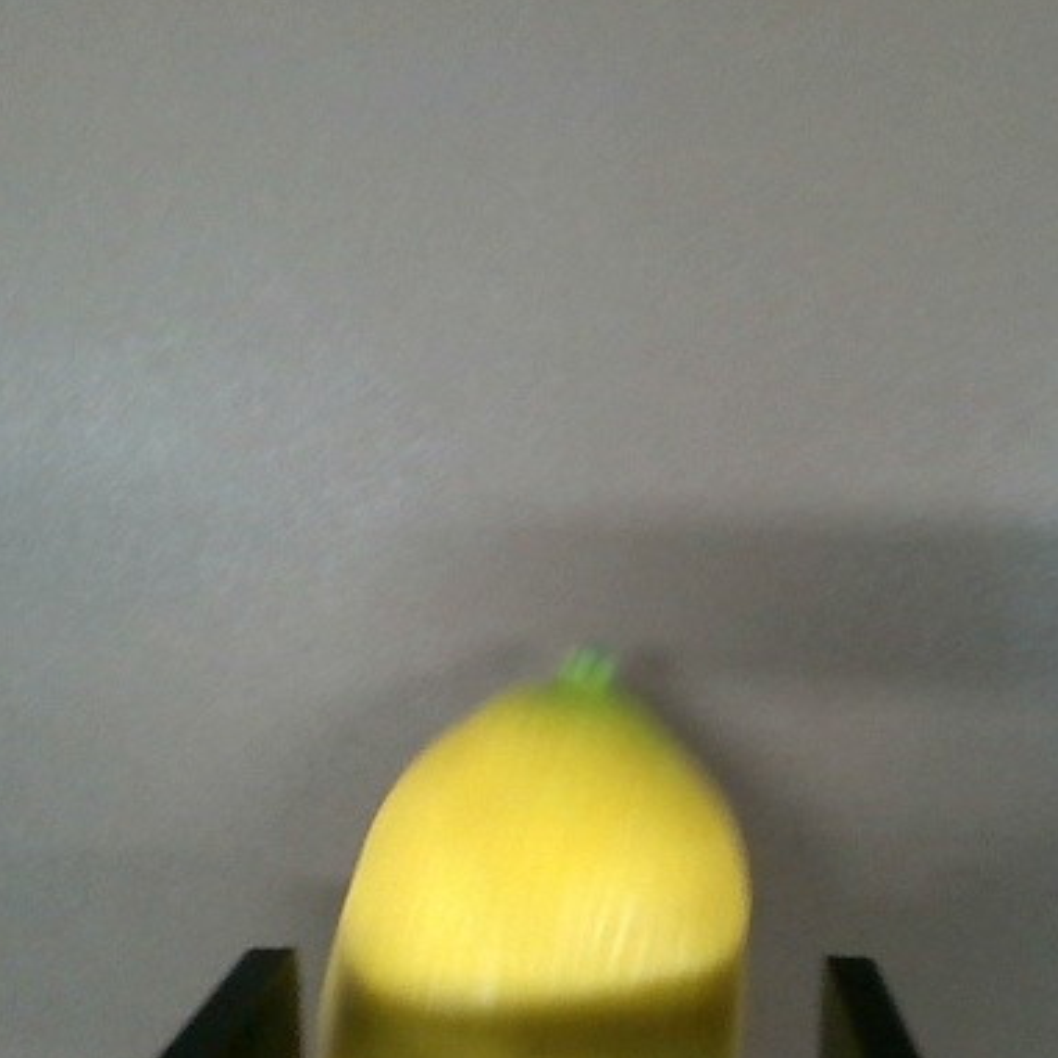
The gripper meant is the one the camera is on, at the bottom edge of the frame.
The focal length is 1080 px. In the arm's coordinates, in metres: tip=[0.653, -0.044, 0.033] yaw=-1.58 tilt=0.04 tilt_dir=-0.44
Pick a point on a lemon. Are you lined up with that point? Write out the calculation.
Lemon: at (540, 976)
Spot straight below the gripper: (560, 1024)
Gap right in the image ≈ -0.002 m
Gap up in the image ≈ 0.014 m
Image right, in the arm's axes = (cos(yaw), sin(yaw)) = (cos(-1.58), sin(-1.58)) = (-0.009, -1.000)
Image up, in the arm's axes = (-sin(yaw), cos(yaw)) = (1.000, -0.009)
Move = gap right × image right + gap up × image up = -0.002 × (-0.009, -1.000) + 0.014 × (1.000, -0.009) = (0.014, 0.002) m
Target = tip + move = (0.653, -0.044) + (0.014, 0.002) = (0.667, -0.042) m
Length of the move = √(0.014² + 0.002²) = 0.014 m
Lined up (within 0.02 m)? 0.014 < 0.02, so yes
